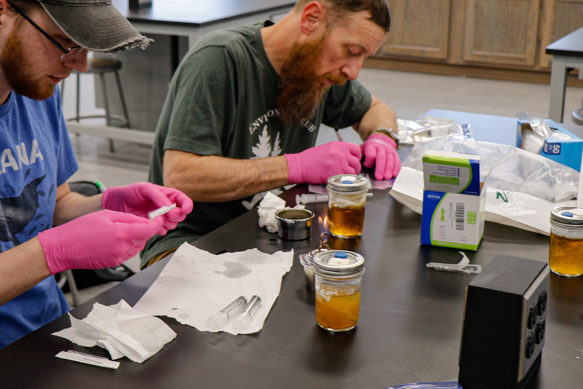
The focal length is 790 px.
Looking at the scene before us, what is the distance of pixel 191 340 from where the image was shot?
1.03m

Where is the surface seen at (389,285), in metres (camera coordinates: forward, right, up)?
(1.20, 0.15, -0.14)

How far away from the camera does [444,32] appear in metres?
6.19

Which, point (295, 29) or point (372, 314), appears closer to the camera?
point (372, 314)

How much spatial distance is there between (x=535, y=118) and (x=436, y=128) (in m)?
0.28

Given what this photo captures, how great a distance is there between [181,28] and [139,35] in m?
2.29

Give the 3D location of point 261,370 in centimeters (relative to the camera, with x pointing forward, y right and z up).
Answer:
(96, -4, -21)

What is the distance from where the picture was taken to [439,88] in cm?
591

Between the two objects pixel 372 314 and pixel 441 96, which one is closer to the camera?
pixel 372 314

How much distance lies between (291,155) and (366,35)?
0.33 meters

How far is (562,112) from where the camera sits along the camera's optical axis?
2.90 metres

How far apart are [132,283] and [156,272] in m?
0.05

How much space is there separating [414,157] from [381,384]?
0.88 metres

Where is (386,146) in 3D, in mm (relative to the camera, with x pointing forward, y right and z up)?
(1787, 212, 107)

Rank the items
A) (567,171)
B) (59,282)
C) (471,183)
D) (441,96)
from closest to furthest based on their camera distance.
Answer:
(471,183)
(567,171)
(59,282)
(441,96)

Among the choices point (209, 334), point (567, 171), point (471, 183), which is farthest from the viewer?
point (567, 171)

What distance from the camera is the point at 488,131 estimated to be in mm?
2076

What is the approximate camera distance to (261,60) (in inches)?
71.4

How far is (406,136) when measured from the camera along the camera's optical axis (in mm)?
2054

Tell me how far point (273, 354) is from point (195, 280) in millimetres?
237

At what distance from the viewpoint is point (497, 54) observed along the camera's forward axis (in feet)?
19.9

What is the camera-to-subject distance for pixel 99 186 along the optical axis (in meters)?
2.41

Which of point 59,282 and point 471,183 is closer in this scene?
point 471,183
